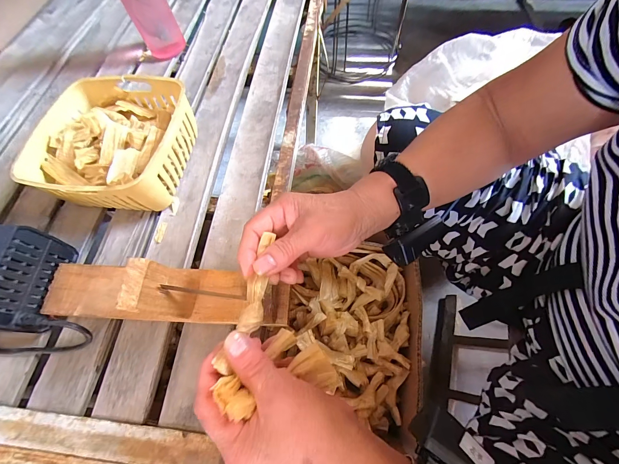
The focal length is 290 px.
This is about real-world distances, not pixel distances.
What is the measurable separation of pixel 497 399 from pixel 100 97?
0.663 m

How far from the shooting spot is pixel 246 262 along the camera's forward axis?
24.3 cm

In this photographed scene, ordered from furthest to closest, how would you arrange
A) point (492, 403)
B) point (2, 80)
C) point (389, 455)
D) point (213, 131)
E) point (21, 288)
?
1. point (2, 80)
2. point (213, 131)
3. point (492, 403)
4. point (21, 288)
5. point (389, 455)

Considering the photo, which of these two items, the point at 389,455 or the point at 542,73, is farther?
the point at 542,73

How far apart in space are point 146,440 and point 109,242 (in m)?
0.238

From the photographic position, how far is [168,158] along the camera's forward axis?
368mm

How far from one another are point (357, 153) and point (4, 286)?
33.96 inches

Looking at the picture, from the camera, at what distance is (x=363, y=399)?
0.397m

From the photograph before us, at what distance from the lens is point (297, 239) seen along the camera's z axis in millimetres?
240

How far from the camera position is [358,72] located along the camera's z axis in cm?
111.2

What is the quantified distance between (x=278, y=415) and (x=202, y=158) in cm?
36.5

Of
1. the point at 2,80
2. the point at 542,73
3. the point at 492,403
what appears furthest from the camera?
the point at 2,80

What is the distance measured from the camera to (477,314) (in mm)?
442

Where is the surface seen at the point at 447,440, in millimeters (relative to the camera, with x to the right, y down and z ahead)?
(96, 145, 202)

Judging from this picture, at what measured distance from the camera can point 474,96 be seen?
0.305m

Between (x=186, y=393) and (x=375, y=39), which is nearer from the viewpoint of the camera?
(x=186, y=393)

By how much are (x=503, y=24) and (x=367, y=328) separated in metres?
1.648

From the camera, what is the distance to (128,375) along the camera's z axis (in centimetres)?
31.9

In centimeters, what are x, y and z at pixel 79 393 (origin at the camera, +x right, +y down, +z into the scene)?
(-24.8, 17.4, 31.4)

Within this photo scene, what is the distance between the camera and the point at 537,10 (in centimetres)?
134.3

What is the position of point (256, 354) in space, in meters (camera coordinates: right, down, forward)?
(-0.038, 0.087, 0.208)

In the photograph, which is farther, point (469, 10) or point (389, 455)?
point (469, 10)

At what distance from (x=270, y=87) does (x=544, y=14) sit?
159.8 centimetres
